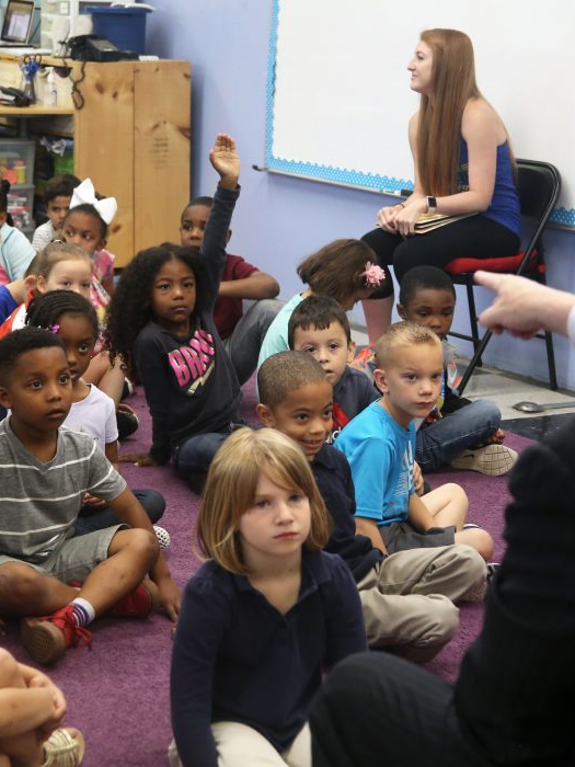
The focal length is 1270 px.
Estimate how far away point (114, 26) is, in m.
6.379
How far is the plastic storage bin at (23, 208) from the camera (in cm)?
636.7
